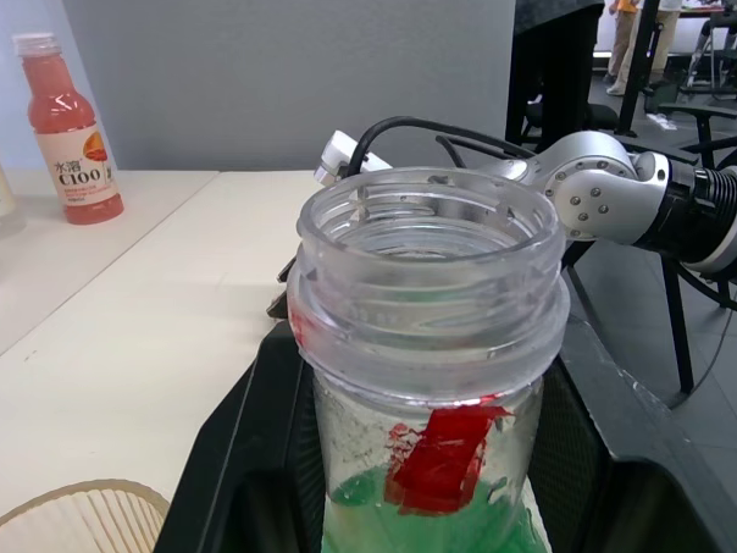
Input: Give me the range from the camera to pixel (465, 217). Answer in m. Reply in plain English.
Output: The camera sees pixel (465, 217) at a depth of 0.077 m.
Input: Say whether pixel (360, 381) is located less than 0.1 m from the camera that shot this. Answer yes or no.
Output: Yes.
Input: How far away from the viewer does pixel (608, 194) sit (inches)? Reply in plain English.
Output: Pixel (608, 194) appears at a camera distance of 10.9 in.
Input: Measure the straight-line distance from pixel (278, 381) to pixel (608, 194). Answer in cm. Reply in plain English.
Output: Measured point to point, pixel (278, 381) and pixel (608, 194) are 26.5 cm apart.
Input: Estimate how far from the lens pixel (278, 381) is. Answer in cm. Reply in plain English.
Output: Looking through the camera, pixel (278, 381) is about 6.8 cm away.
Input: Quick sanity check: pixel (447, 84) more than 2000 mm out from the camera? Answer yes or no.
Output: No.
